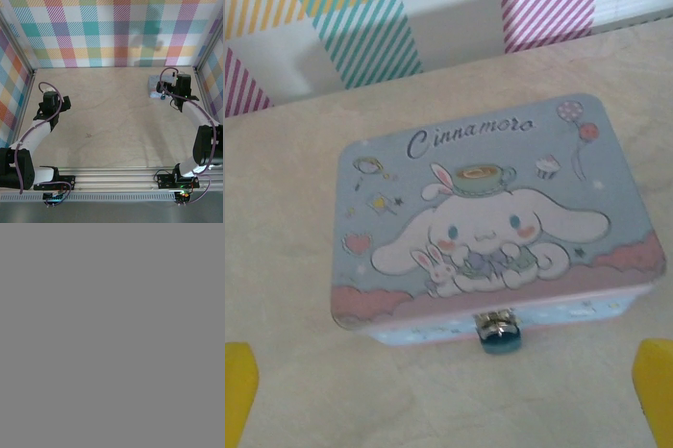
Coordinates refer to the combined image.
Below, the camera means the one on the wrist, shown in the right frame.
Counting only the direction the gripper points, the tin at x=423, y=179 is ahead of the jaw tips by 6.0 in.
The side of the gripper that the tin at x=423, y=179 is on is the left.
